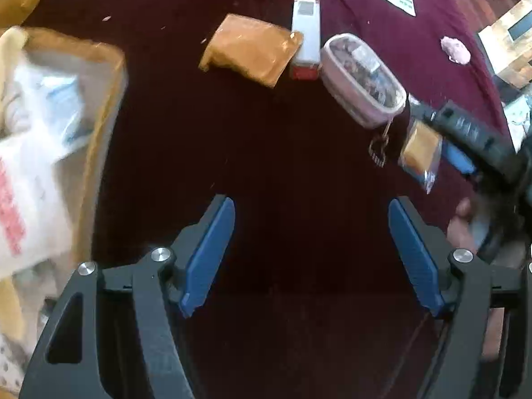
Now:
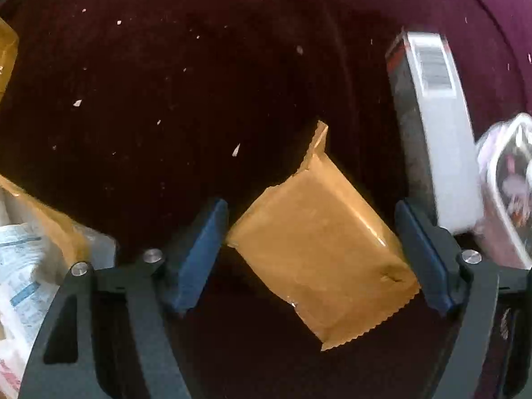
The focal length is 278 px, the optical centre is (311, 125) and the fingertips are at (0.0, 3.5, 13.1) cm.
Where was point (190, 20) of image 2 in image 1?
out of view
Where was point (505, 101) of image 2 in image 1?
[344, 32]
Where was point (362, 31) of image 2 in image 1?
out of view
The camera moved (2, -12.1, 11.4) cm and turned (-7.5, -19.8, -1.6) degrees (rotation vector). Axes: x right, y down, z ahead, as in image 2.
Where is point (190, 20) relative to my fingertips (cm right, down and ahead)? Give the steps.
Same point in image 1: out of view, so can't triangulate
Estimated depth ≈ 14.0 cm
Right of the camera ≈ -6.9 cm
Down from the camera ≈ -6.0 cm
Offset = (right, down, depth) - fingertips = (-6.9, -6.0, 14.0) - (0.0, 3.5, 13.1) = (-6.9, -9.5, 0.9) cm
Would closing now pinch that exact spot? no
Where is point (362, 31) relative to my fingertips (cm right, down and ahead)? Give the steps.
Same point in image 1: out of view, so can't triangulate
Estimated depth ≈ 14.8 cm
Right of the camera ≈ 2.9 cm
Down from the camera ≈ -5.3 cm
Offset = (right, down, depth) - fingertips = (2.9, -5.3, 14.8) - (0.0, 3.5, 13.1) = (2.9, -8.8, 1.7) cm
Would closing now pinch that exact spot? no
